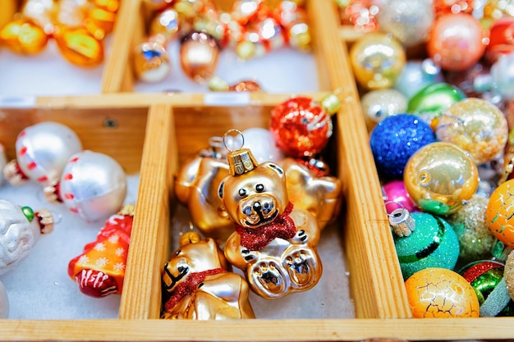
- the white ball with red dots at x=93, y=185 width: 2.0 in.
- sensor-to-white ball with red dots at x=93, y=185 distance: 21.8 in.
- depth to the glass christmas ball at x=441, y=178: 20.6 in.
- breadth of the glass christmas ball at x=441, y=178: 2.0 in.
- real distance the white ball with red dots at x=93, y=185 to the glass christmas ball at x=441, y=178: 9.4 in.
